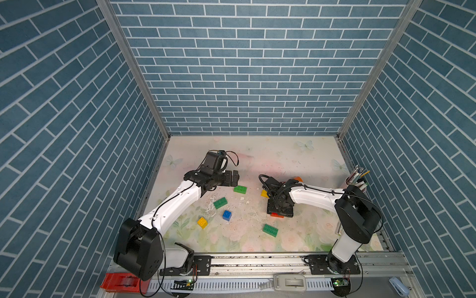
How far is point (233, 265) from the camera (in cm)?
76.7
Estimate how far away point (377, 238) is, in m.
0.833
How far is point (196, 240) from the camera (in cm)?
81.9
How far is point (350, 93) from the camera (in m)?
1.032
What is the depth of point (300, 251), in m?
0.796
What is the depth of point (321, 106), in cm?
109.5
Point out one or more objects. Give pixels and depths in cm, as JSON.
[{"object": "small yellow lego brick", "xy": [203, 223], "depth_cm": 83.3}, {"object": "white slotted cable duct", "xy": [230, 284], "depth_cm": 71.6}, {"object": "small blue lego brick", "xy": [227, 215], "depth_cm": 85.6}]
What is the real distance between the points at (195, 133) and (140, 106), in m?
0.378
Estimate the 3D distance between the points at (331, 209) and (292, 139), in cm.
76.3
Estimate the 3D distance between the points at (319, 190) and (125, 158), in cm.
84.4
